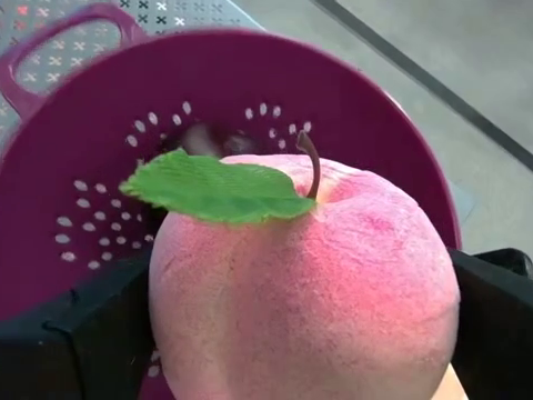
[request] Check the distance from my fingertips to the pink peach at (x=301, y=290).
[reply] That's about 1.4in.
